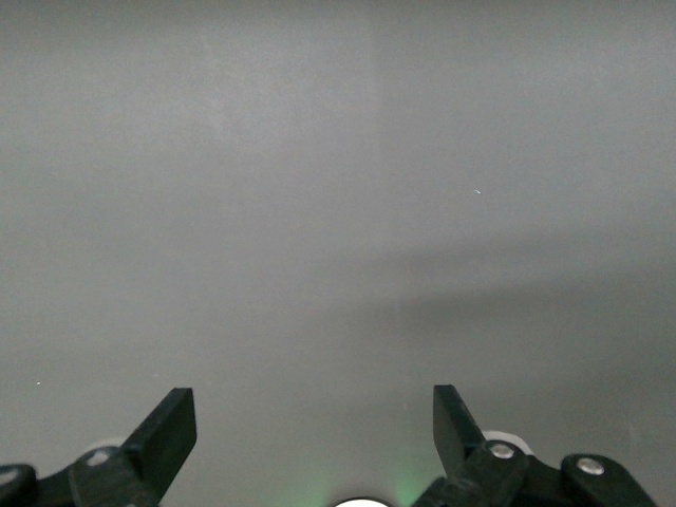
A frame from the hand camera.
From where the picture was taken, pixel (505, 267) is about 22.8 inches away.
The depth of pixel (189, 233) is 22.6 inches.
Measured from the camera, pixel (501, 329) is 23.6 inches away.
